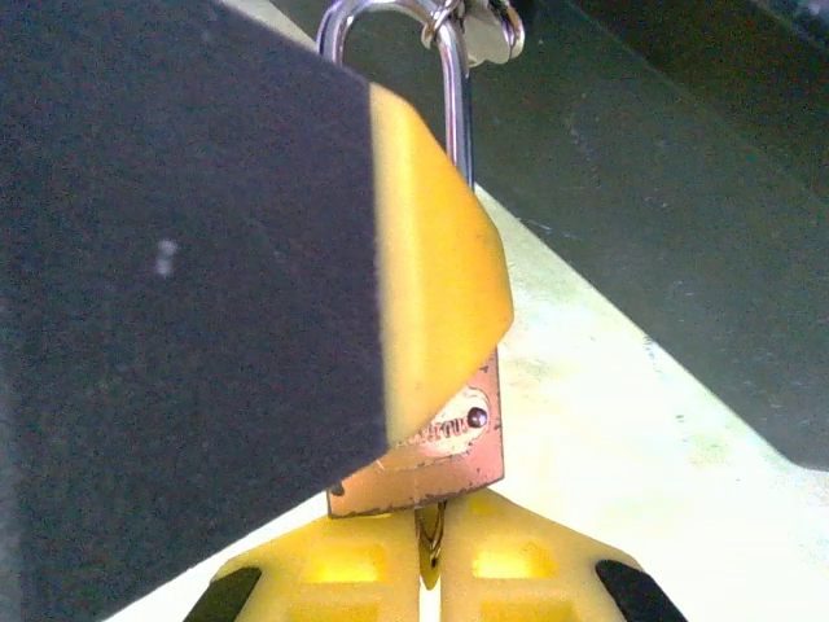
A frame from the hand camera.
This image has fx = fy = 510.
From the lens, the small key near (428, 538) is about 7.7 cm away.
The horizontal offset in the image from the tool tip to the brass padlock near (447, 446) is 0.3 cm right.
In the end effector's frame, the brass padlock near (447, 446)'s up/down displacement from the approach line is 2.1 cm up.
